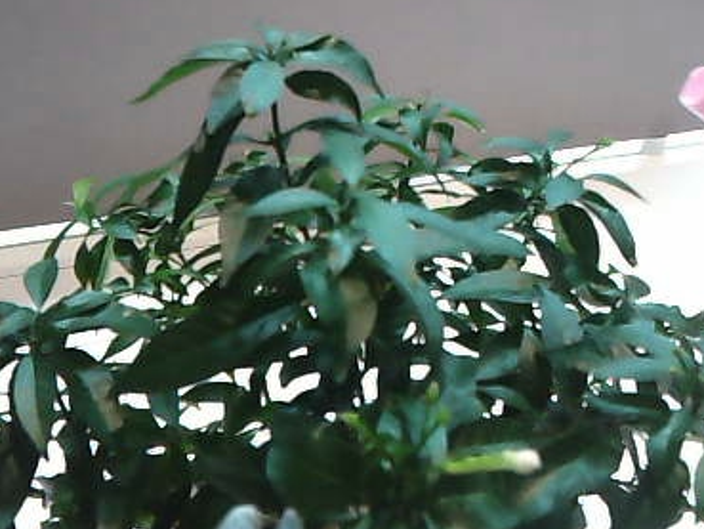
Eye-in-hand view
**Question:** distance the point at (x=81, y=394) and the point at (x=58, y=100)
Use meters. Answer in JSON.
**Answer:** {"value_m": 0.525}

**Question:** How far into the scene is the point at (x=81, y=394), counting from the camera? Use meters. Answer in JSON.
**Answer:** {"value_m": 0.210}

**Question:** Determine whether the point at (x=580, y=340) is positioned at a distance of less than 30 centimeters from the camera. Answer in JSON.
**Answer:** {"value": true}

